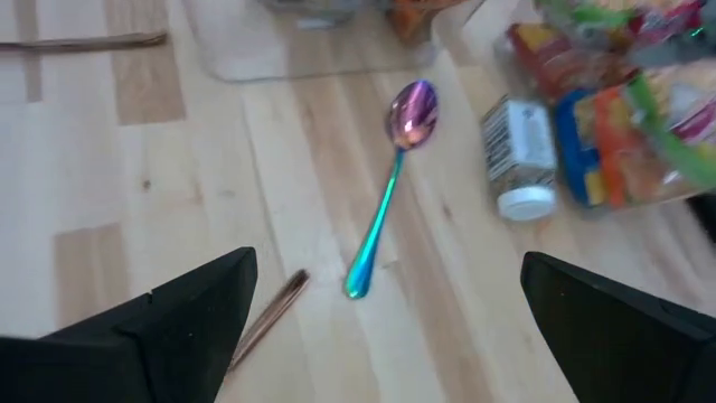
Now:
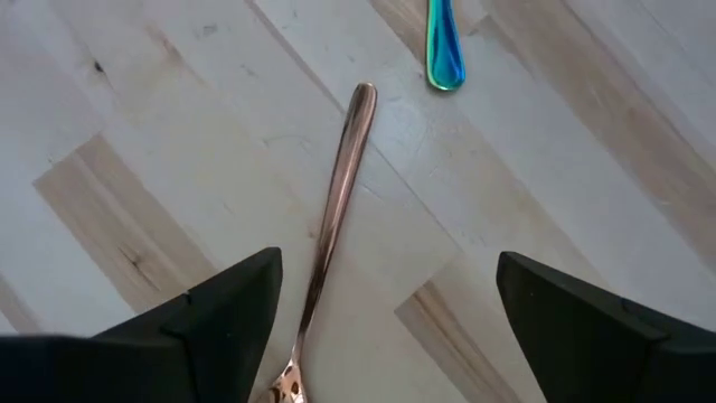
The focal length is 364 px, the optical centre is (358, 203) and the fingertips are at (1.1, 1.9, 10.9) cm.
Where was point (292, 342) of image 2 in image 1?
out of view
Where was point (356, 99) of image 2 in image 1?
[295, 276]
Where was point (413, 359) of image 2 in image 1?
out of view
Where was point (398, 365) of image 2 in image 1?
out of view
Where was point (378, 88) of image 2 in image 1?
[312, 276]
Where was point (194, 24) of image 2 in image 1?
[221, 186]
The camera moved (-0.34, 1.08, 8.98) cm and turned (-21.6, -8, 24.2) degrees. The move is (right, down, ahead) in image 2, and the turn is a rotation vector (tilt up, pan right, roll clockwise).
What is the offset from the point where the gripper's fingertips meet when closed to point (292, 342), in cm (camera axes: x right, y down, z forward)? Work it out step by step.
In image 1: out of view, so can't triangulate
Depth by eye ≈ 16.5 cm
Right of the camera = (x − centre x) × depth ÷ focal length = (292 − 358) × 16.5 ÷ 364 = -3.0 cm
Down from the camera = (y − centre y) × depth ÷ focal length = (342 − 203) × 16.5 ÷ 364 = 6.3 cm
From the fingertips = (right, down, depth) − fingertips = (-3.0, 6.3, 16.5) − (1.1, 1.9, 10.9) = (-4.1, 4.4, 5.6) cm
If I closed now, would that point be between the fingertips? no
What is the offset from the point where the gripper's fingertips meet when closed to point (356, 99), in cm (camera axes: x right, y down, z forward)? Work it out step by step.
In image 1: (295, 276)
Lens distortion: small
Corrected for the turn = (295, 276) rotated by (21.6, 8, -24.2) degrees = (352, 149)
Shift in y = 149 − 99 = 50 px
Pixels from centre = 149 − 203 = -54 px
Depth = (focal length × move down − pixels from centre × move ahead) ÷ shift = (364 × 1.08 − (-54) × 8.98) ÷ 50 = (393.12 − (-484.92)) ÷ 50 = 878.04 ÷ 50 = 17.6 cm
Right of the camera = (x − centre x) × depth ÷ focal length = (356 − 358) × 17.6 ÷ 364 = -0.1 cm
Down from the camera = (y − centre y) × depth ÷ focal length = (99 − 203) × 17.6 ÷ 364 = -5.0 cm
From the fingertips = (right, down, depth) − fingertips = (-0.1, -5.0, 17.6) − (1.1, 1.9, 10.9) = (-1.2, -6.9, 6.7) cm
If I closed now, would that point be between the fingertips? no
